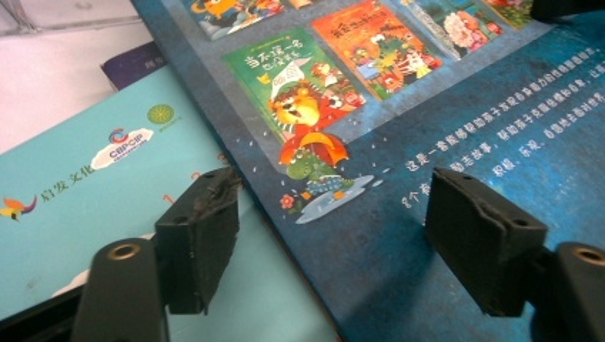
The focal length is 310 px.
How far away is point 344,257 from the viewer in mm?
124

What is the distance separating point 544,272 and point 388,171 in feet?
0.26

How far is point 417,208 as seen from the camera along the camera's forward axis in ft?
0.38

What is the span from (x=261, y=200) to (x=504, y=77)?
14.6 cm

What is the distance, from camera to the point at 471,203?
7.8cm

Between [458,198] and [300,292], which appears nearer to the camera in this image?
[458,198]

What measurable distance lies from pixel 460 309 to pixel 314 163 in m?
0.08

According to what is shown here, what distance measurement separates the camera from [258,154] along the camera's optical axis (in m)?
0.14

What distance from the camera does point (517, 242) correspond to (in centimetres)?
6.6

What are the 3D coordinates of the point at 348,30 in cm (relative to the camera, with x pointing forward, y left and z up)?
(17.6, -2.6, 8.0)

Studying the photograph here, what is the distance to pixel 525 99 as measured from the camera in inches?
6.33

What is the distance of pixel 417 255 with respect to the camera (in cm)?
10.3

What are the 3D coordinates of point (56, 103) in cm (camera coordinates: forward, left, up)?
(16.1, 12.9, 3.6)

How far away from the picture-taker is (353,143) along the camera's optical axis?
5.73 inches

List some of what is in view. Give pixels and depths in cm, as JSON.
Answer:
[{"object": "thin pale teal booklet", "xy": [92, 187], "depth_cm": 13.6}]

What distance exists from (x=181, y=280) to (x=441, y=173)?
3.10 inches

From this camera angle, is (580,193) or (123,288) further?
(580,193)

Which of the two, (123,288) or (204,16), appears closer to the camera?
(123,288)
